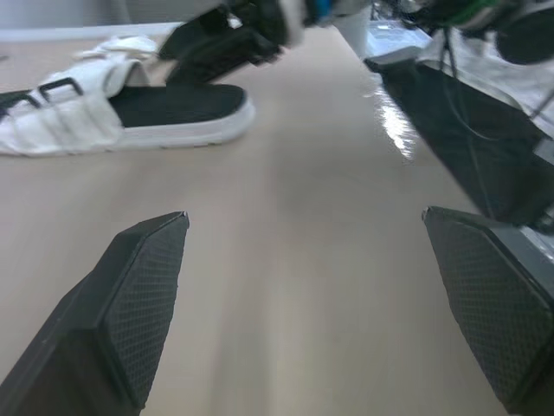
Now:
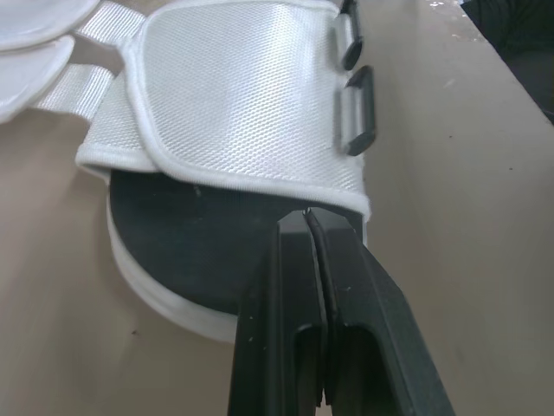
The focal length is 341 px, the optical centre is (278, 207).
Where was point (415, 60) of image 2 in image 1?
[334, 183]
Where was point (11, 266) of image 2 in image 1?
out of view
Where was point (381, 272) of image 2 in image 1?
on the gripper
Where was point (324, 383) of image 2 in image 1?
on the gripper
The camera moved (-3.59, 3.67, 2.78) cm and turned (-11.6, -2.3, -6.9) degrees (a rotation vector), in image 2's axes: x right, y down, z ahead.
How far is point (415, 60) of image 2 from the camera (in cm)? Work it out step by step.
In image 1: (334, 183)
Lens distortion: small
Without the rotation = (334, 183) rotated by (11.6, 2.3, 6.9) degrees = (357, 120)
Disparity in y = 120 - 60 = 60 px
Pixels from centre = 120 - 207 = -87 px
Depth = (focal length × move down - pixels from centre × move ahead) / disparity = (341 × 3.67 - (-87) × 2.78) / 60 = (1251.47 - (-241.86)) / 60 = 1493.33 / 60 = 24.9 cm
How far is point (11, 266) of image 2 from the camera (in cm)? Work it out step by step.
In image 1: out of view, so can't triangulate
Depth by eye ≈ 13.1 cm
